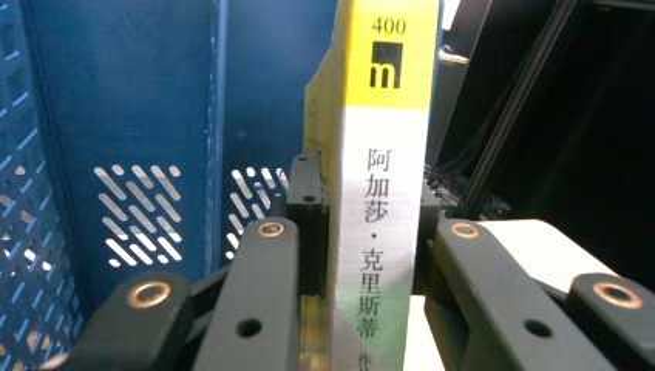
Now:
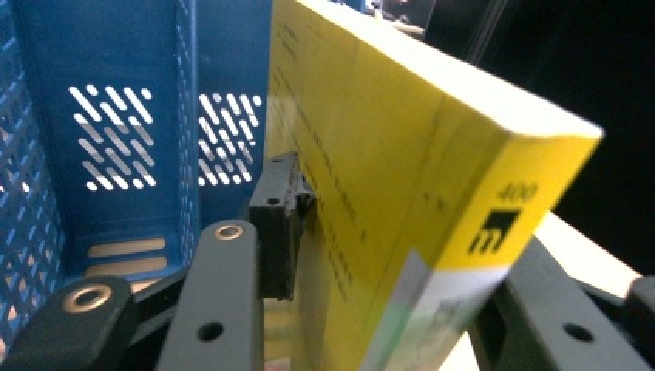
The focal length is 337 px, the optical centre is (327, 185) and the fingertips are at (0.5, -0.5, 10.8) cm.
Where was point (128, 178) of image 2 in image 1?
[153, 254]
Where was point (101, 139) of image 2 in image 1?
[125, 218]
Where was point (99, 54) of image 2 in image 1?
[126, 134]
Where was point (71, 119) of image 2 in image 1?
[96, 199]
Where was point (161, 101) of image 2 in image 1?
[190, 178]
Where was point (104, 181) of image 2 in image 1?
[127, 258]
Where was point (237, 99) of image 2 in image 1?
[272, 173]
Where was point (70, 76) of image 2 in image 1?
[95, 157]
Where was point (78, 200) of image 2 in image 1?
[99, 278]
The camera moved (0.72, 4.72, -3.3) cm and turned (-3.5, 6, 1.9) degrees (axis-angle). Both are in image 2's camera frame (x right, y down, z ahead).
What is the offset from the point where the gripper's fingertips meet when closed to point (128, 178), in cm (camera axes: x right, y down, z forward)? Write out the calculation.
In image 1: (153, 254)
Lens distortion: small
Corrected for the turn = (153, 254) rotated by (3.5, -6, -1.9) degrees = (110, 243)
Shift in y = 243 - 178 = 65 px
Pixels from centre = 243 - 185 = 58 px
Depth = (focal length * move down - pixels from centre * move ahead) / shift = (337 * 4.72 - 58 * (-3.3)) / 65 = (1590.64 - (-191.4)) / 65 = 1782.04 / 65 = 27.4 cm
Right of the camera = (x - centre x) * depth / focal length = (128 - 327) * 27.4 / 337 = -16.2 cm
Down from the camera = (y - centre y) * depth / focal length = (178 - 185) * 27.4 / 337 = -0.6 cm
Offset = (right, down, depth) - fingertips = (-16.2, -0.6, 27.4) - (0.5, -0.5, 10.8) = (-16.7, -0.1, 16.6) cm
Is that point where the fingertips would close? no
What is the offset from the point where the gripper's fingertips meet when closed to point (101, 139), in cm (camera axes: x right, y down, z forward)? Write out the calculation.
In image 1: (125, 218)
Lens distortion: small
Corrected for the turn = (125, 218) rotated by (3.5, -6, -1.9) degrees = (76, 207)
Shift in y = 207 - 139 = 68 px
Pixels from centre = 207 - 185 = 22 px
Depth = (focal length * move down - pixels from centre * move ahead) / shift = (337 * 4.72 - 22 * (-3.3)) / 68 = (1590.64 - (-72.6)) / 68 = 1663.24 / 68 = 24.5 cm
Right of the camera ~ -16.7 cm
Down from the camera ~ -3.4 cm
Offset = (right, down, depth) - fingertips = (-16.7, -3.4, 24.5) - (0.5, -0.5, 10.8) = (-17.2, -2.9, 13.7) cm
Is that point where the fingertips would close? no
